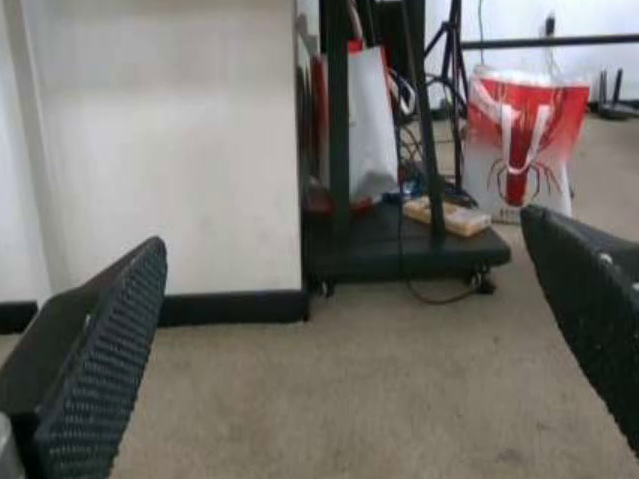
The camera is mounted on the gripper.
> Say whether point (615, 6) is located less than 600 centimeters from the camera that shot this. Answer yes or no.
yes
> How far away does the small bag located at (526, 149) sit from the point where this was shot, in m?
1.289 meters
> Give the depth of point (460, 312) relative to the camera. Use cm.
96.0 centimeters
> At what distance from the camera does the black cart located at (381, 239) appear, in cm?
107.1 centimeters
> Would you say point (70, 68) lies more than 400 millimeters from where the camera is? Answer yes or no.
yes
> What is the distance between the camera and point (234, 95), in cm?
85.1 centimeters
